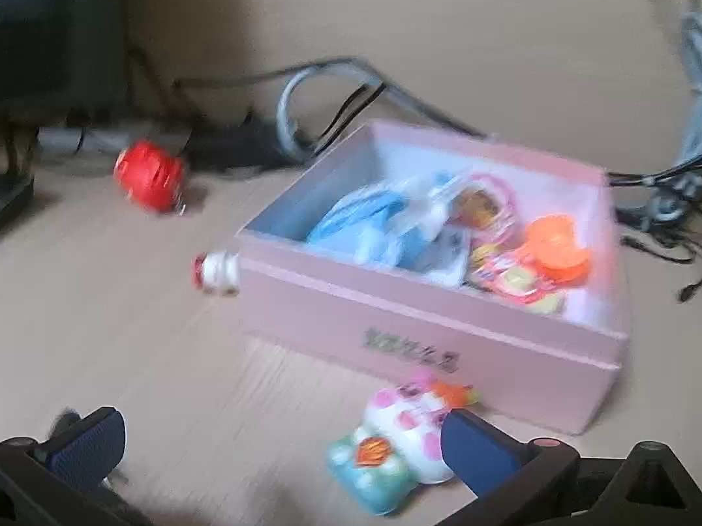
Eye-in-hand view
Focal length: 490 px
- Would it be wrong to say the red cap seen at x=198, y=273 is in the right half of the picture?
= yes
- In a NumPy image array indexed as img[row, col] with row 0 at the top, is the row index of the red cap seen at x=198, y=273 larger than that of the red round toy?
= yes
